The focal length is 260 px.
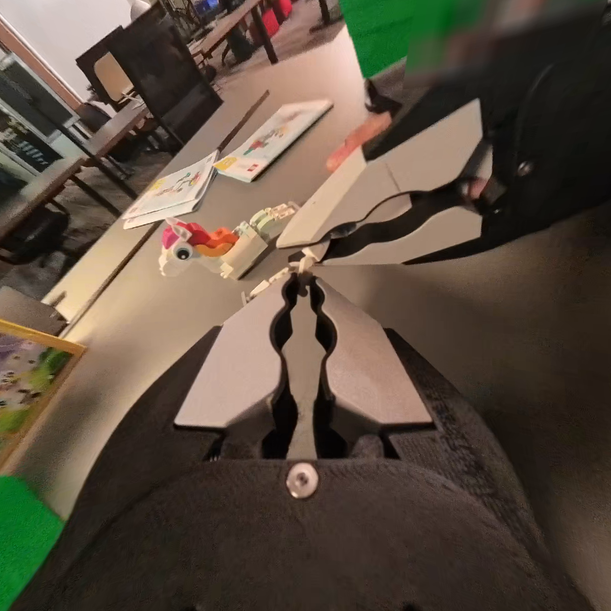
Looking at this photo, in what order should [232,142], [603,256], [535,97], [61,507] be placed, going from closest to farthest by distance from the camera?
1. [535,97]
2. [603,256]
3. [61,507]
4. [232,142]

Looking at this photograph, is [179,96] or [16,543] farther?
[179,96]

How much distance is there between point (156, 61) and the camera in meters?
1.511

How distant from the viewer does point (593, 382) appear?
123 mm

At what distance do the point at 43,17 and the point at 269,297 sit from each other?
757.4cm

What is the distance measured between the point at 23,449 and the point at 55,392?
0.057 m

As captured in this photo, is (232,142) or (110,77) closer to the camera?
(232,142)

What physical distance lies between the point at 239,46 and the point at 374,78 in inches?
218.48

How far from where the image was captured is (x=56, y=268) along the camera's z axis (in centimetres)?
283.3

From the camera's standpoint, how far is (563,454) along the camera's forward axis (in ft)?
0.378

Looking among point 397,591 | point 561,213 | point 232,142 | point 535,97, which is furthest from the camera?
point 232,142

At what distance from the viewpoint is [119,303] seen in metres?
0.342

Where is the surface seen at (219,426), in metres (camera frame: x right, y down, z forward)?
(-0.021, 0.030, 0.063)

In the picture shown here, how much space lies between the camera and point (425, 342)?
16.3cm

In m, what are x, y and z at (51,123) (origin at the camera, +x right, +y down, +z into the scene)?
(-1.408, -1.008, 1.421)

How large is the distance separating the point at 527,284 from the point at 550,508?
11.3 cm

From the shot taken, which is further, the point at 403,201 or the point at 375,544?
the point at 403,201

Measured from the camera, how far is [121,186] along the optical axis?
1.975m

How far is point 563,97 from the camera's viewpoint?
8.5 cm

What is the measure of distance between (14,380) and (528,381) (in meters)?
0.439

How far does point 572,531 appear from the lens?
10.4 cm

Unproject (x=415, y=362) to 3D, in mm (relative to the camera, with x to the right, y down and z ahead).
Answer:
(35, 18, 82)
